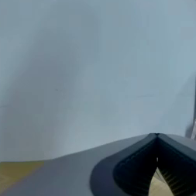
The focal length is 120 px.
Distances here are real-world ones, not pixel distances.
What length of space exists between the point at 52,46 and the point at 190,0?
136.3cm

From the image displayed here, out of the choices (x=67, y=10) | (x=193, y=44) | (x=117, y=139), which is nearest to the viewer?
(x=67, y=10)

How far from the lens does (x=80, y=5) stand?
40.4 cm

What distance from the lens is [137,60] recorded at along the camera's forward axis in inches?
21.21

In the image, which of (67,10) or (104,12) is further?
(104,12)

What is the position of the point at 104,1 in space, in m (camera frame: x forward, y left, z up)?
(0.429, 0.011, 0.415)

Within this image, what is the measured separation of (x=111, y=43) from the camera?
0.480 metres

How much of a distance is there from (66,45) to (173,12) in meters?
0.805

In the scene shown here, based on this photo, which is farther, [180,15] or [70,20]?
[180,15]

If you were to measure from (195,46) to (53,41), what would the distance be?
1168mm

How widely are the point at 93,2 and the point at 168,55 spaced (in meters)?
0.544

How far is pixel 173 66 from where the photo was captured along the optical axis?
25.79 inches

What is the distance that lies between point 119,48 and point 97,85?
0.194 meters

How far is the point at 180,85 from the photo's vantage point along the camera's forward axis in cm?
70.9

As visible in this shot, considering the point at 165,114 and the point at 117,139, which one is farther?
the point at 165,114

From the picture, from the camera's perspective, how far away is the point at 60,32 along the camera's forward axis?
0.407 m

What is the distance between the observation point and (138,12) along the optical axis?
0.494 meters

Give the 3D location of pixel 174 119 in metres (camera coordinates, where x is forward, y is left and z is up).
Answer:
(0.721, -0.528, -0.176)

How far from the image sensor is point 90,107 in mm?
489

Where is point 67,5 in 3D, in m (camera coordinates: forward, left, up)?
(0.391, 0.146, 0.327)

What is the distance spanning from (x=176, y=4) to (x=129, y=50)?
672 millimetres

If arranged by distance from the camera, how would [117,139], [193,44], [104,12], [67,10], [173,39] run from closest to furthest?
[67,10], [104,12], [117,139], [173,39], [193,44]

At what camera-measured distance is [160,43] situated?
0.580 metres
